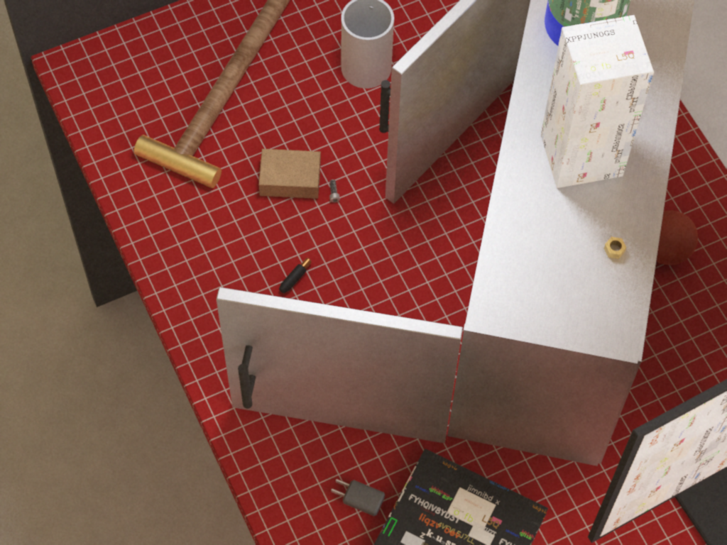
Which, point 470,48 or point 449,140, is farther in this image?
point 449,140

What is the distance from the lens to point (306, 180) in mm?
2088

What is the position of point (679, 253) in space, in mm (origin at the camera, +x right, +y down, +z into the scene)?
(379, -23, 2028)

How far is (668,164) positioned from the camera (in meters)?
1.80

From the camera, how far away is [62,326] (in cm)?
285.0

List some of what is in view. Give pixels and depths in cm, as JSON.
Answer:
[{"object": "ball", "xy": [676, 238], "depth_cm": 202.0}, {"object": "plug", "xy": [294, 276], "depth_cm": 204.6}]

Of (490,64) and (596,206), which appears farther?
(490,64)

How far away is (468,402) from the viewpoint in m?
1.87

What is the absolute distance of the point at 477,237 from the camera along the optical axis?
6.852 ft

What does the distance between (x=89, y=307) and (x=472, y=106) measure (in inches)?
39.25

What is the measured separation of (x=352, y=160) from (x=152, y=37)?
32.1cm

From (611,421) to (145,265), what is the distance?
1.995 feet

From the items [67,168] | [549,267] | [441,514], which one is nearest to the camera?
[549,267]

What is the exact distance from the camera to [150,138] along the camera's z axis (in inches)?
83.59

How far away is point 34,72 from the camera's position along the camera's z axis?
223.4 cm

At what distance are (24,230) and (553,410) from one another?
4.492 feet

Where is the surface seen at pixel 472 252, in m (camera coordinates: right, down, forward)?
(0.134, -0.024, 2.079)

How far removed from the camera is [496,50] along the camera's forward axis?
6.749ft
